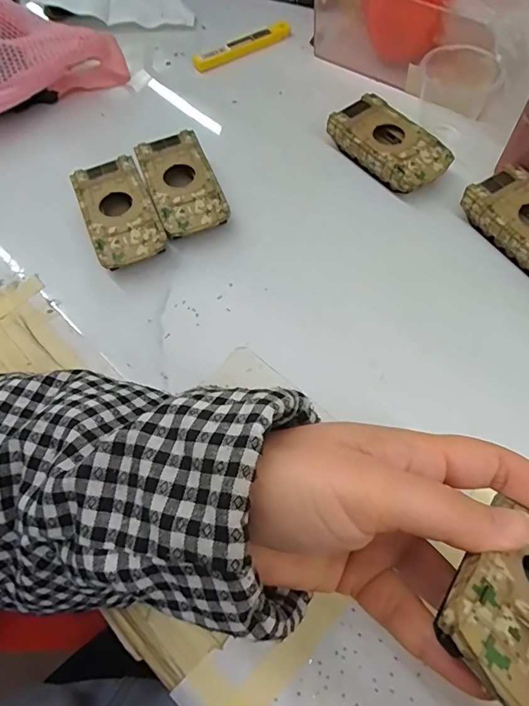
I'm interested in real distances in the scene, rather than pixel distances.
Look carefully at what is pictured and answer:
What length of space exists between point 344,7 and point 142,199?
319 millimetres

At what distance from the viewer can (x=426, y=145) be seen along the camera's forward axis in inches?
13.60

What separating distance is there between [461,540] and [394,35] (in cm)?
41.0

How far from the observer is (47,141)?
440 mm

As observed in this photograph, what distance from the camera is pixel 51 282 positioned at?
56.7 cm

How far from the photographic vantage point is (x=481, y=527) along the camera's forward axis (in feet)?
0.485

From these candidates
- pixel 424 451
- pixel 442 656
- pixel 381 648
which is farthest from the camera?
pixel 381 648

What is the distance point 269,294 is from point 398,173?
133 mm

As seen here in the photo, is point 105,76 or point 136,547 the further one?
point 105,76

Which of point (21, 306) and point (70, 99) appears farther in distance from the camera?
point (70, 99)

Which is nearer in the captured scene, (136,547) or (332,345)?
(136,547)

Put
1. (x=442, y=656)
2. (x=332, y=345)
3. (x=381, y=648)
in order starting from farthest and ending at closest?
(x=332, y=345), (x=381, y=648), (x=442, y=656)

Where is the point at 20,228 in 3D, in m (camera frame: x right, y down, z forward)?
(-0.263, -0.135, 0.490)

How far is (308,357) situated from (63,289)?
1.355 ft

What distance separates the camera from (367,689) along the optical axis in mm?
217

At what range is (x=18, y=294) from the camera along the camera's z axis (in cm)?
32.9

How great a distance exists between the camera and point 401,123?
358mm

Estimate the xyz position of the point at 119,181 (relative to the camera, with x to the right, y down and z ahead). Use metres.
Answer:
(-0.109, -0.128, 0.341)

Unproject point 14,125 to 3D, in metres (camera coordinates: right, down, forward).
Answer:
(-0.227, -0.207, 0.414)

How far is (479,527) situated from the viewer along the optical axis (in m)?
0.148

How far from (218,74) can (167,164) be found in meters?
0.153

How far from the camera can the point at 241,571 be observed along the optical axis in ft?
0.464

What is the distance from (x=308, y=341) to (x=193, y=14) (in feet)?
1.280
